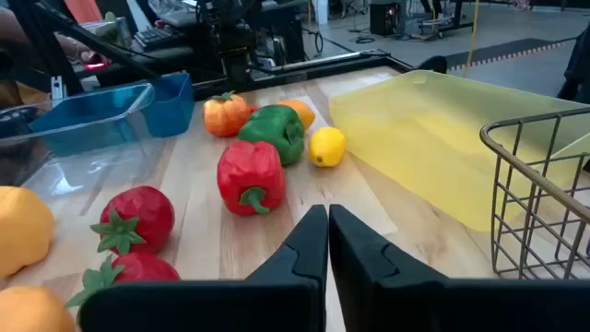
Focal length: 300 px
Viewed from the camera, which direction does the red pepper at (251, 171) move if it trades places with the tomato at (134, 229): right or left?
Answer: left
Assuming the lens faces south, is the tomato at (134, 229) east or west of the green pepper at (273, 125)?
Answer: east
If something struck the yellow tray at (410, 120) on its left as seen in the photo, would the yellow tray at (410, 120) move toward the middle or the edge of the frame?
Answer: the edge
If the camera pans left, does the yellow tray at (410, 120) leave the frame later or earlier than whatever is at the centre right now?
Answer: earlier
